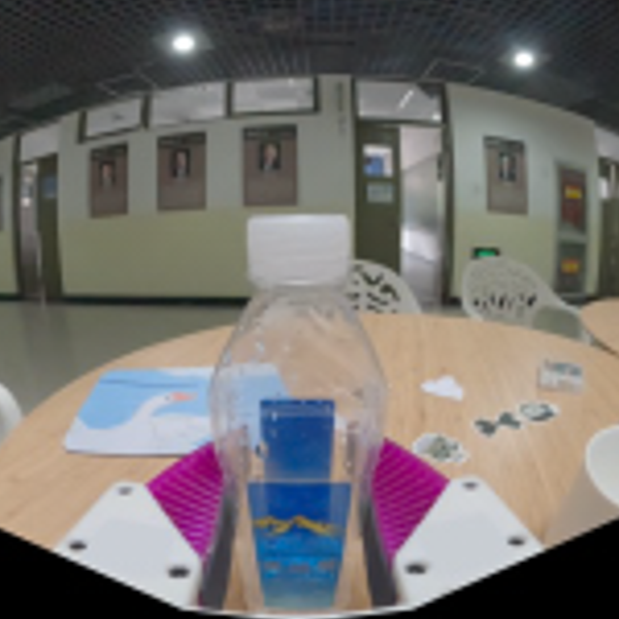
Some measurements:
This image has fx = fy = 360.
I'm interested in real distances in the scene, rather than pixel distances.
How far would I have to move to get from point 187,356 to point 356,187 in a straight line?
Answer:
3.67 m
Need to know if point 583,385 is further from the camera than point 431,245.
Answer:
No
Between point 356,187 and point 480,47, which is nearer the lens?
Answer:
Point 480,47
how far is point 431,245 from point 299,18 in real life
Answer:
2.91 m
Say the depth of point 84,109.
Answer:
3.32 m
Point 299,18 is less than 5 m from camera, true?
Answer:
Yes
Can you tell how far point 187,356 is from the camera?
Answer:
0.56 m
